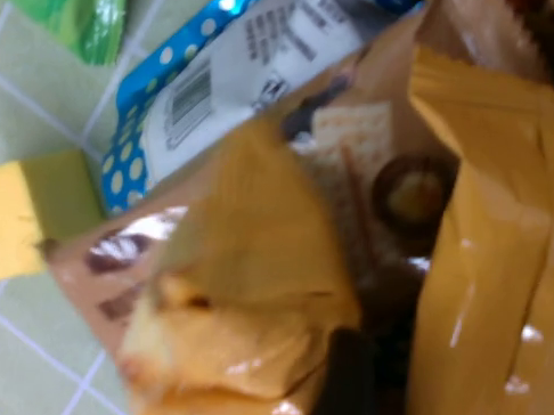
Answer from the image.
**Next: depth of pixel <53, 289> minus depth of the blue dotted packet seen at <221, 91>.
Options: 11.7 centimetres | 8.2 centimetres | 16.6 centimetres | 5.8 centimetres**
8.2 centimetres

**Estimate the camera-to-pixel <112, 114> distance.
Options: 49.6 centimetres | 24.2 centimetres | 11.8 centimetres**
24.2 centimetres

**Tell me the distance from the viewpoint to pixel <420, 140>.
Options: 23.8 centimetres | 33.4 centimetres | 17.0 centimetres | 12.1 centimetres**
12.1 centimetres

